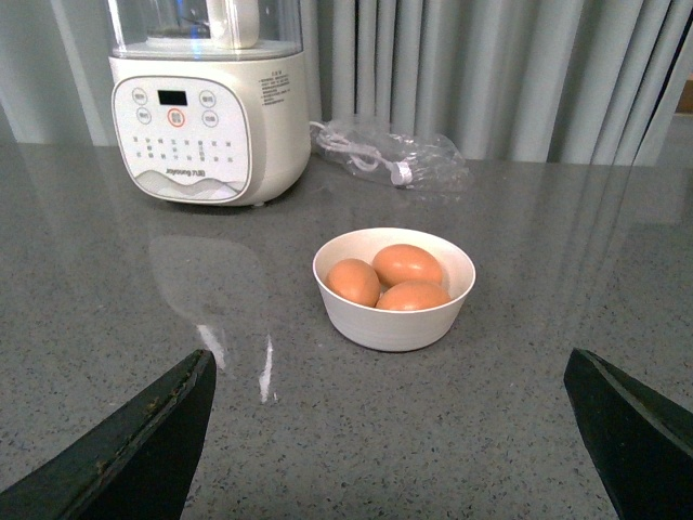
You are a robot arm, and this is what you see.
| distance camera to the spot at pixel <80, 154> (inches) | 28 |
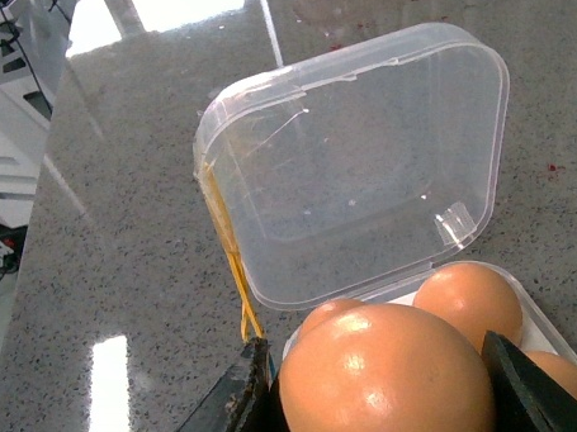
| distance camera to the spot at pixel <66, 311> (inches) | 12 |
